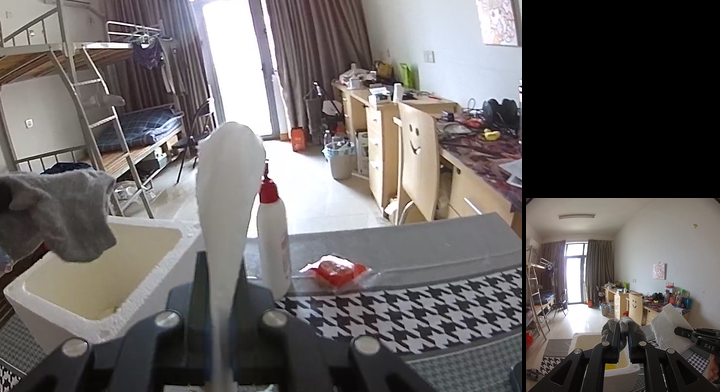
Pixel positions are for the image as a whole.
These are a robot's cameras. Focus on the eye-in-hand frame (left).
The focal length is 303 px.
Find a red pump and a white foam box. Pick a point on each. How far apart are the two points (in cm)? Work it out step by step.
Red pump: at (273, 236), depth: about 37.1 cm
White foam box: at (100, 280), depth: about 36.5 cm
Gap across the image: about 23.5 cm
Depth gap = 37.1 - 36.5 = 0.6 cm
Distance = sqrt(gap across the image^2 + depth gap^2) = sqrt(23.5^2 + 0.6^2) = 23.5 cm
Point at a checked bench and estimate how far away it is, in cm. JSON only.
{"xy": [439, 321], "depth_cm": 28.0}
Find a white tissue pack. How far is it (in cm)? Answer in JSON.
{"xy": [226, 201], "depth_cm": 11.3}
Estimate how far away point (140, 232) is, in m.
0.343
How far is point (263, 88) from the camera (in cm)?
376.8
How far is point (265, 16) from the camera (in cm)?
337.2
